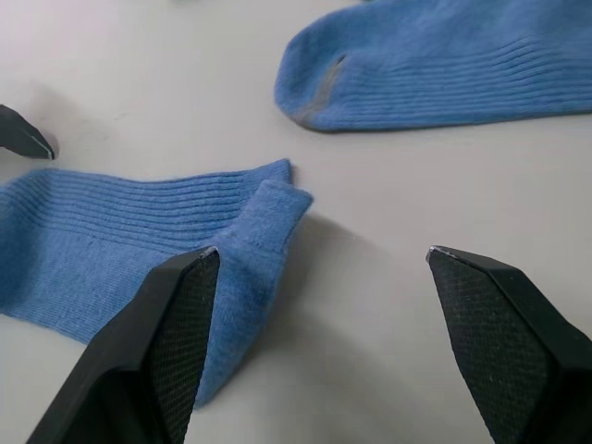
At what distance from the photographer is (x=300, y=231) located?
0.455 ft

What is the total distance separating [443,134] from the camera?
0.481 feet

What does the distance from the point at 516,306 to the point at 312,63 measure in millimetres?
155

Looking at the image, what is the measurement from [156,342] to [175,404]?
16mm

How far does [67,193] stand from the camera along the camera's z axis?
18.9 centimetres

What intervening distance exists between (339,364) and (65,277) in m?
0.126

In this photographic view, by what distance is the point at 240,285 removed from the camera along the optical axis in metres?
0.122

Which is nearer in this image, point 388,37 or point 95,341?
point 95,341

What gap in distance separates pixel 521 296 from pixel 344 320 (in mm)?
59

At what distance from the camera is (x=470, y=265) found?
0.265ft

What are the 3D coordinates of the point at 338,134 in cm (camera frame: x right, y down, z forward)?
(1.9, -3.8, 16.3)

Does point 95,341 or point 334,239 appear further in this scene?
point 334,239

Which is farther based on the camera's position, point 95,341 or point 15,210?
point 15,210

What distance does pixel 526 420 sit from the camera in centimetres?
6.2

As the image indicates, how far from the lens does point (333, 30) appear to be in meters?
0.191

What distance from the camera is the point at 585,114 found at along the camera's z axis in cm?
13.3

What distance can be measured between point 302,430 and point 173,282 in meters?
0.064

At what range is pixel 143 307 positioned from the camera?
0.216ft

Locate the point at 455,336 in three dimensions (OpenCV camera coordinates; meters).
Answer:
(0.039, 0.028, 0.088)

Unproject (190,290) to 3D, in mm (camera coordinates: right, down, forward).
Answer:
(-23, 15, 77)

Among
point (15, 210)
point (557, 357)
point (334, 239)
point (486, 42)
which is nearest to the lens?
point (557, 357)

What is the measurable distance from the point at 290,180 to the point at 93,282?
9.4cm

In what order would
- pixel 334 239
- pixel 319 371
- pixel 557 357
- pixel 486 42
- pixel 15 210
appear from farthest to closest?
pixel 15 210
pixel 486 42
pixel 334 239
pixel 319 371
pixel 557 357
